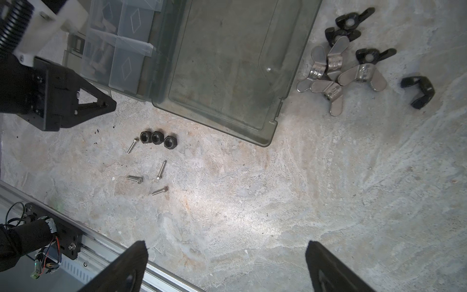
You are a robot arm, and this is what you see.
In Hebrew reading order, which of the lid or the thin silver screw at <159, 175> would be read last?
the thin silver screw

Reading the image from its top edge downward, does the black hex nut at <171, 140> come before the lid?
no

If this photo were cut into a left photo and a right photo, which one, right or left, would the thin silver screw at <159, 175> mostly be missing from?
right

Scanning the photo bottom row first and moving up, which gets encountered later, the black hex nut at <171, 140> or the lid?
the lid

